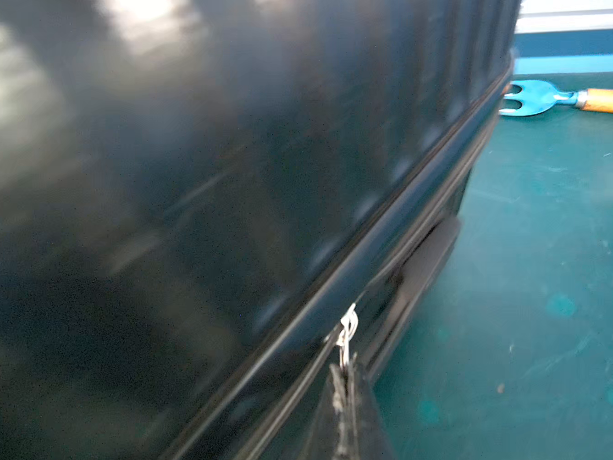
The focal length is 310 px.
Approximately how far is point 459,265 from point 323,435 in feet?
0.67

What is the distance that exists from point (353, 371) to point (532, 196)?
27.7cm

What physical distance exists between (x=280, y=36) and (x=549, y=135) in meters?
0.39

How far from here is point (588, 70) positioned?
14.86 inches

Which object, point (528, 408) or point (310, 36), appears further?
point (528, 408)

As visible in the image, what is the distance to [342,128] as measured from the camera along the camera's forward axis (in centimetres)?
6.1

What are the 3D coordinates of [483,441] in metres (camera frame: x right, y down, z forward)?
(0.101, 0.111, 0.168)

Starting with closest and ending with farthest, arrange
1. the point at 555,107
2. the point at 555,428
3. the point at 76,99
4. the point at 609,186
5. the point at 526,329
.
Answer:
the point at 76,99, the point at 555,428, the point at 526,329, the point at 609,186, the point at 555,107

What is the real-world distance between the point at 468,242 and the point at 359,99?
0.23 metres

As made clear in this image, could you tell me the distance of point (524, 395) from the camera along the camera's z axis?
177mm

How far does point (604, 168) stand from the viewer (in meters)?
0.27

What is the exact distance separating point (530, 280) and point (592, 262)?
0.176 ft

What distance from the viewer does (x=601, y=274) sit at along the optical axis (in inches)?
8.37

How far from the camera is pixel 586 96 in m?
0.32

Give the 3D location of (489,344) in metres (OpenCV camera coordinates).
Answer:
(0.123, 0.072, 0.197)

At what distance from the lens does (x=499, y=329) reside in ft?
0.66

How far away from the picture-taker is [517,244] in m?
0.24

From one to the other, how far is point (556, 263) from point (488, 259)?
0.05m

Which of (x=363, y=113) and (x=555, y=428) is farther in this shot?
(x=555, y=428)

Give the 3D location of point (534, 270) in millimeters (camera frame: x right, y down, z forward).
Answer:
(177, 29, 223)

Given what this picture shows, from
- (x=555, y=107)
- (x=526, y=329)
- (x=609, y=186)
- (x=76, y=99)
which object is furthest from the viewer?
(x=555, y=107)

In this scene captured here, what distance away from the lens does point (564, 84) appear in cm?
36.7

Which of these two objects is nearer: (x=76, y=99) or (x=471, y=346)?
(x=76, y=99)
